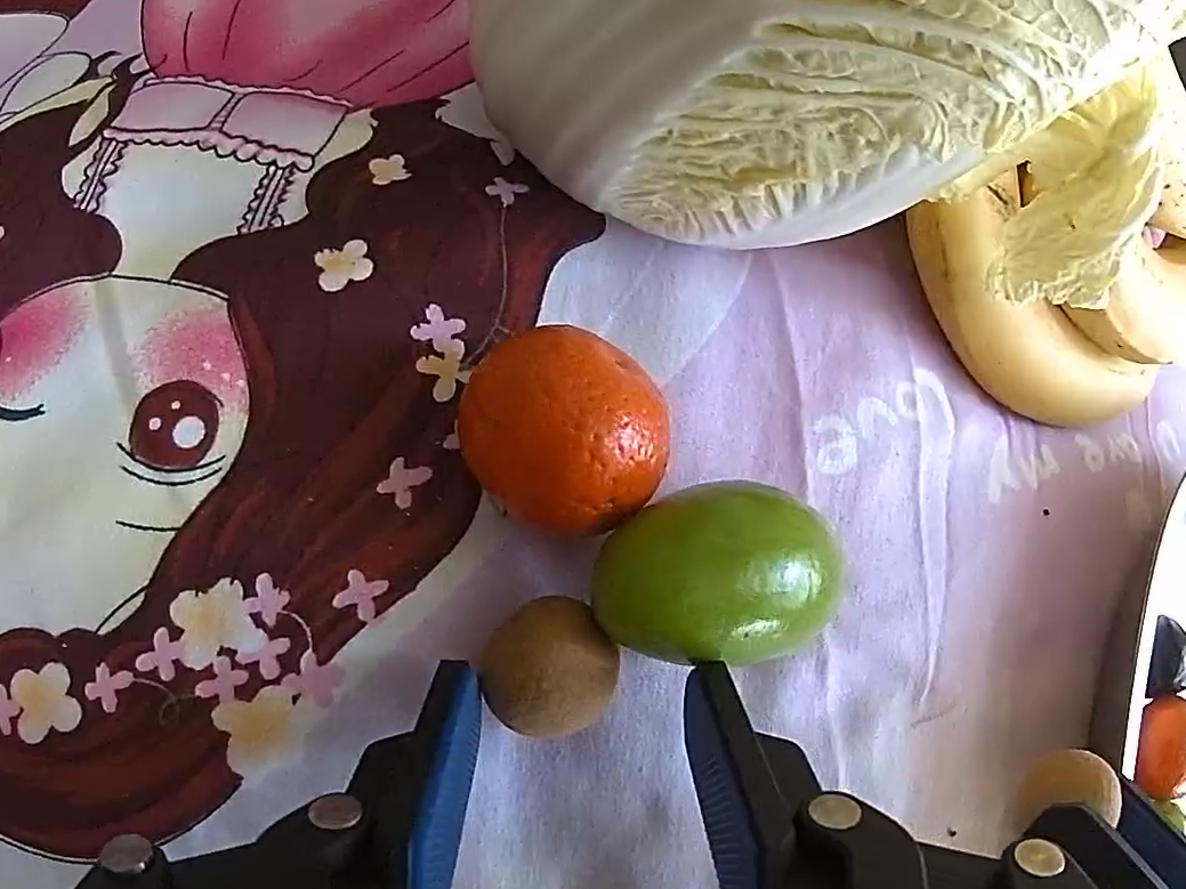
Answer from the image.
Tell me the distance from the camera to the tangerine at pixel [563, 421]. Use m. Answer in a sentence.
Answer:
The depth of the tangerine at pixel [563, 421] is 0.117 m.
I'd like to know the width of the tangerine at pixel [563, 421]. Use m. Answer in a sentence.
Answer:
Measured across, the tangerine at pixel [563, 421] comes to 0.039 m.
